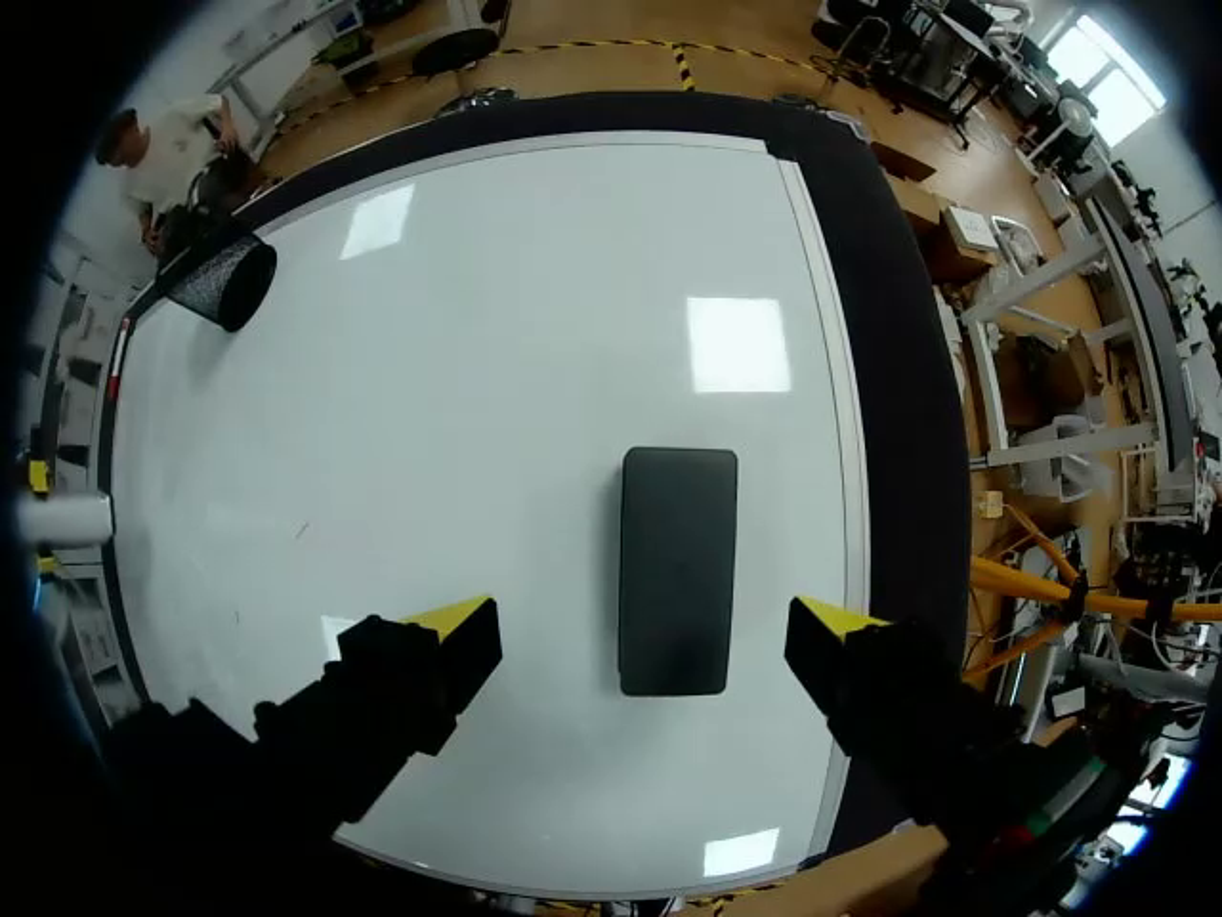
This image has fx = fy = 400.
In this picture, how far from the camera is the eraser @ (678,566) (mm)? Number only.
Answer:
158
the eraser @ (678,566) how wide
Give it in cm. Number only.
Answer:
4.7
